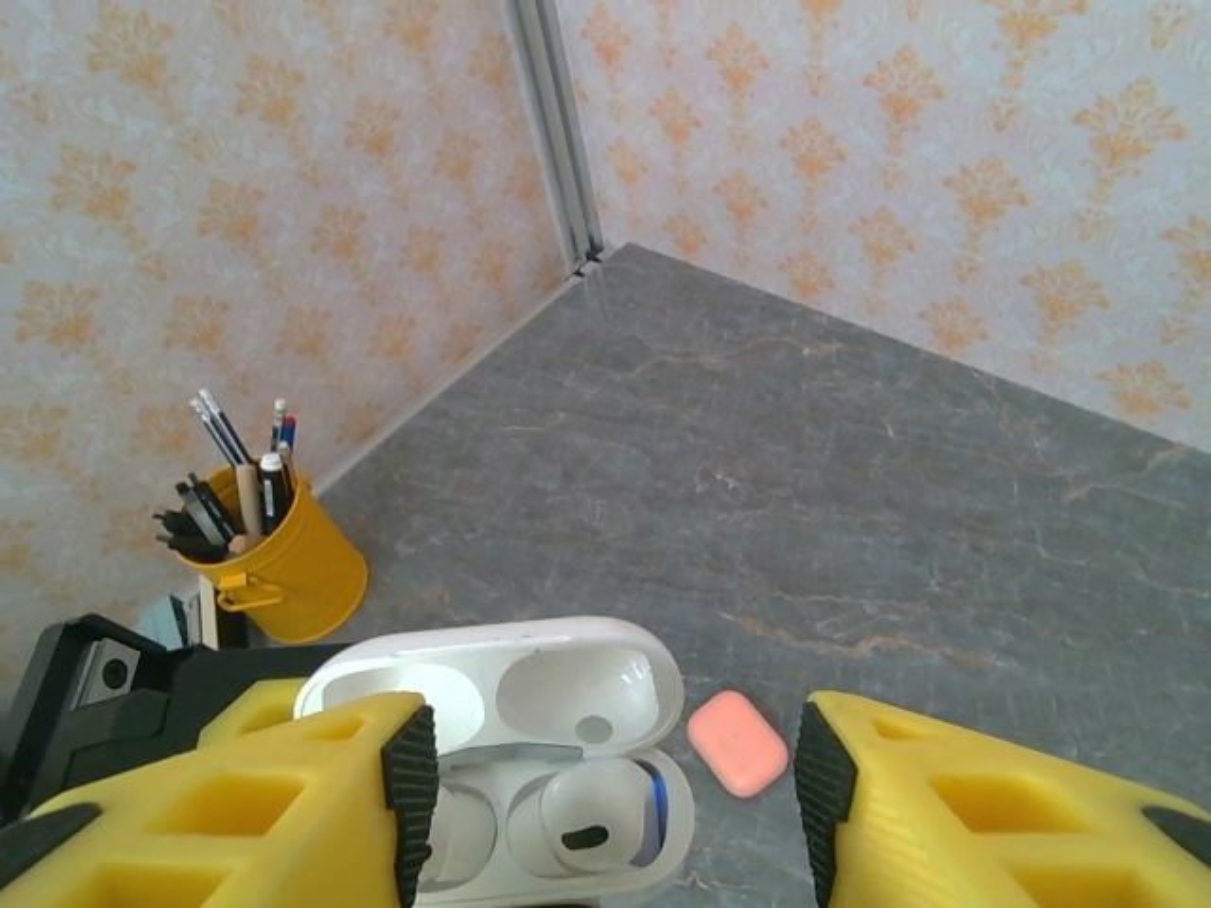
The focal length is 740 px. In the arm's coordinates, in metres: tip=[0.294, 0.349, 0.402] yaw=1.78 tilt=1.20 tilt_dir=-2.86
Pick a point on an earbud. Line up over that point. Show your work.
Earbud: at (591, 821)
Spot straight below the gripper: (648, 799)
Offset right in the image ~ -0.009 m
Offset up in the image ~ -0.003 m
Image right, in the arm's axes = (cos(yaw), sin(yaw)) = (cos(1.78), sin(1.78)) = (-0.208, 0.978)
Image up, in the arm's axes = (-sin(yaw), cos(yaw)) = (-0.978, -0.208)
Move = offset right * image right + offset up * image up = -0.009 * (-0.208, 0.978) + (-0.003) * (-0.978, -0.208) = (0.005, -0.008) m
Goal = tip + move = (0.294, 0.349) + (0.005, -0.008) = (0.299, 0.341) m
Distance to move = sqrt(0.005**2 + (-0.008)**2) = 0.009 m
Lined up to begin with (within 0.02 m)? 0.009 < 0.02, so yes
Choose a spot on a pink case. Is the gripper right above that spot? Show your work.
Pink case: at (742, 748)
Spot straight below the gripper: (648, 799)
Offset right in the image ~ 0.014 m
Offset up in the image ~ 0.129 m
Image right, in the arm's axes = (cos(yaw), sin(yaw)) = (cos(1.78), sin(1.78)) = (-0.208, 0.978)
Image up, in the arm's axes = (-sin(yaw), cos(yaw)) = (-0.978, -0.208)
Move = offset right * image right + offset up * image up = 0.014 * (-0.208, 0.978) + 0.129 * (-0.978, -0.208) = (-0.129, -0.013) m
Goal = tip + move = (0.294, 0.349) + (-0.129, -0.013) = (0.165, 0.336) m
Distance to move = sqrt((-0.129)**2 + (-0.013)**2) = 0.130 m
Lined up (within 0.02 m)? 0.130 >= 0.02, so no
